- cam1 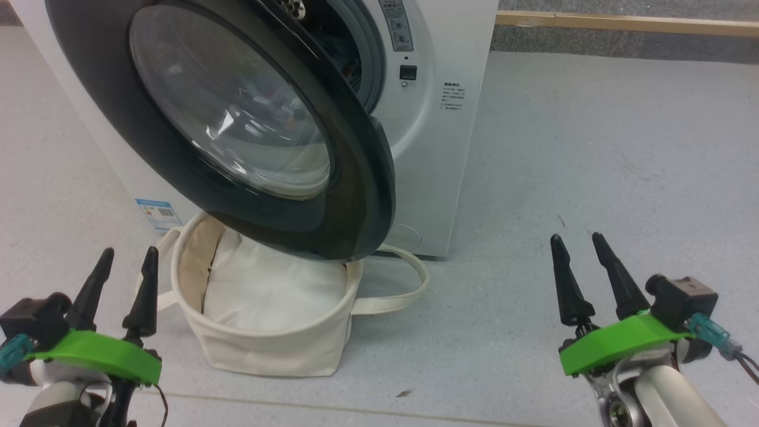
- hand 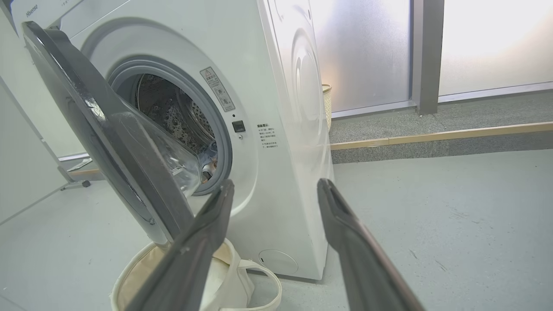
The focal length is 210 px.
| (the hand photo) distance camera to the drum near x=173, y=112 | 74 cm |
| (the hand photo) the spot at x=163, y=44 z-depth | 35 cm |
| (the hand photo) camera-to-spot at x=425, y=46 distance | 86 cm |
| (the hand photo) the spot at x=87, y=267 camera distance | 80 cm |
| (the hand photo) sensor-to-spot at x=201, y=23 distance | 30 cm |
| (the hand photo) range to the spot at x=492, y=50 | 87 cm |
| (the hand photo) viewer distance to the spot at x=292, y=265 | 53 cm |
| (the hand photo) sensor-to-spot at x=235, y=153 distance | 43 cm |
